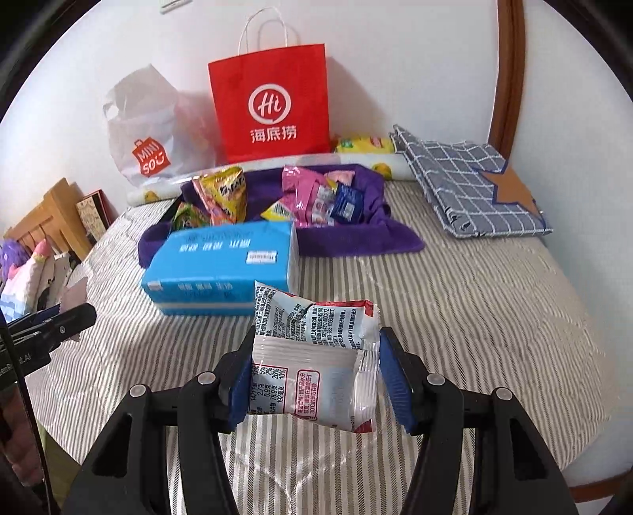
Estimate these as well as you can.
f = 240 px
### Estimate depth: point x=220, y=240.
22.3 centimetres

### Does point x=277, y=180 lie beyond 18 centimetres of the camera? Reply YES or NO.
YES

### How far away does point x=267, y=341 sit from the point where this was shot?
9.5 centimetres

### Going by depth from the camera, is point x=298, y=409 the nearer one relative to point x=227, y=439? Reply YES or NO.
YES

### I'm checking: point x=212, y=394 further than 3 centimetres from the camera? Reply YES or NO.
YES

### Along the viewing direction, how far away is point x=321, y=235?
27.2 centimetres

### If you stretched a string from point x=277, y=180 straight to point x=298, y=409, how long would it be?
40.5 centimetres

